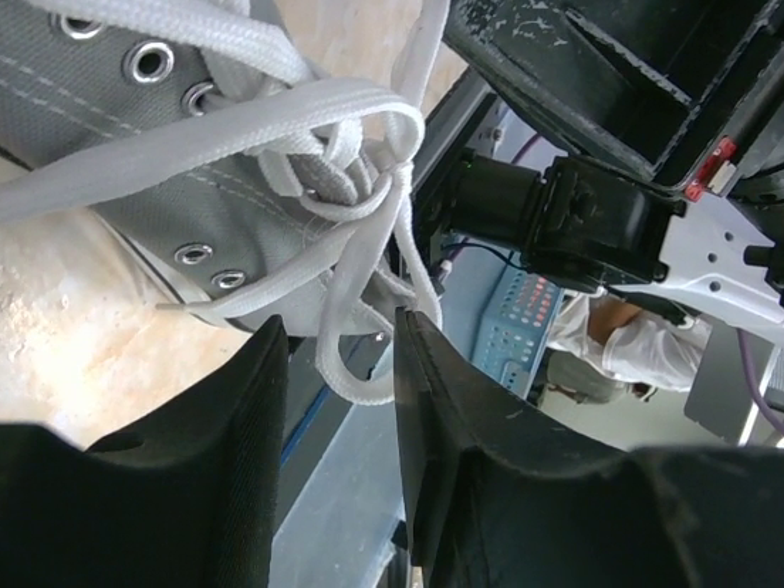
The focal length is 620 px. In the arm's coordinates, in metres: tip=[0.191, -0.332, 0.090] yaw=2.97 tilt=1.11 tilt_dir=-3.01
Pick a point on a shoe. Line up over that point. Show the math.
Shoe: pixel (56, 30)
Going straight down, the gripper lands at: (265, 298)
Offset right in the picture ≈ -0.035 m
Offset up in the picture ≈ 0.075 m
Picture right, in the arm's axes = (cos(yaw), sin(yaw)) = (cos(2.97), sin(2.97)) = (-0.985, 0.171)
Picture up, in the arm's axes = (-sin(yaw), cos(yaw)) = (-0.171, -0.985)
Move = offset right * picture right + offset up * picture up = -0.035 * (-0.985, 0.171) + 0.075 * (-0.171, -0.985) = (0.022, -0.080) m
New position = tip + move = (0.191, -0.332) + (0.022, -0.080) = (0.213, -0.412) m
Distance to move = sqrt(0.022^2 + (-0.080)^2) = 0.083 m
Lined up to begin with (within 0.02 m)? 0.083 >= 0.02, so no
